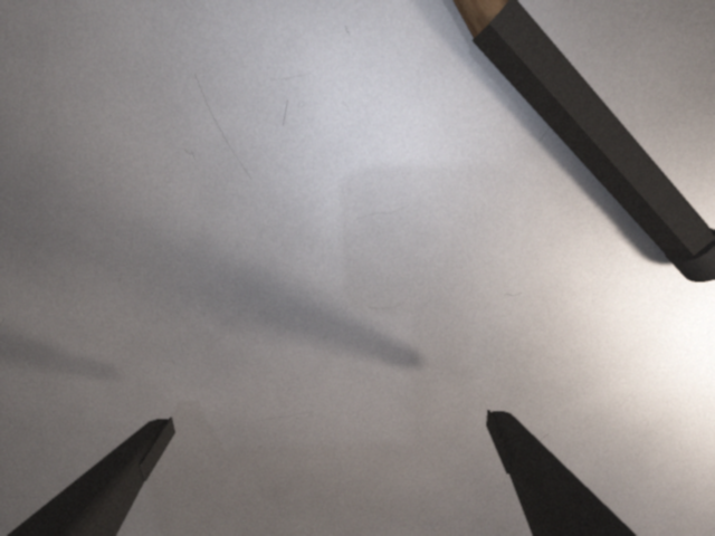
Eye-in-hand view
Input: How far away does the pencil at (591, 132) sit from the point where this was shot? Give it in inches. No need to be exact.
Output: 3 inches
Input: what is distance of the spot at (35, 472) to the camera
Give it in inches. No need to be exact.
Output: 5 inches
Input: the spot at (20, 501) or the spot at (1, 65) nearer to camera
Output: the spot at (1, 65)
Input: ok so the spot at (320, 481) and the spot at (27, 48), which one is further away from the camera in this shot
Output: the spot at (320, 481)
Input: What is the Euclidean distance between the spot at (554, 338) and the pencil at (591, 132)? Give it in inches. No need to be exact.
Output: 2 inches
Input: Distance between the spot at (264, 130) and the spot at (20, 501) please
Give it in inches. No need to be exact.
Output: 6 inches
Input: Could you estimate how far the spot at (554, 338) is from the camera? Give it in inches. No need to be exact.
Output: 4 inches
